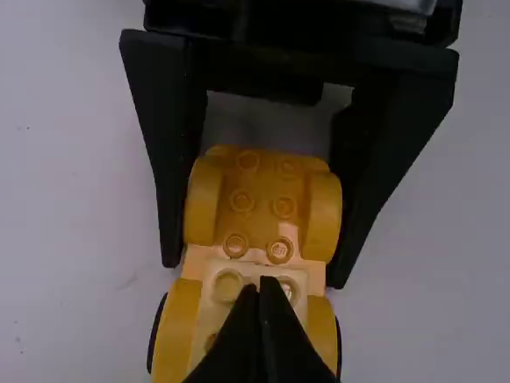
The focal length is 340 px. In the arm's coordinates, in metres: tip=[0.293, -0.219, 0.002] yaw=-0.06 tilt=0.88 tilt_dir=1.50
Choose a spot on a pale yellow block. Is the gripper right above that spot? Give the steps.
Pale yellow block: at (228, 286)
Going straight down, the gripper lands at: (258, 308)
Offset right in the picture ≈ -0.009 m
Offset up in the picture ≈ 0.004 m
Picture right, in the arm's axes = (cos(yaw), sin(yaw)) = (cos(-0.06), sin(-0.06)) = (0.998, -0.060)
Picture up, in the arm's axes = (-sin(yaw), cos(yaw)) = (0.060, 0.998)
Move = offset right × picture right + offset up × picture up = -0.009 × (0.998, -0.060) + 0.004 × (0.060, 0.998) = (-0.009, 0.005) m
New position = tip + move = (0.293, -0.219) + (-0.009, 0.005) = (0.284, -0.214) m
Length of the move = √((-0.009)² + 0.005²) = 0.010 m
Lined up (within 0.02 m)? 0.010 < 0.02, so yes
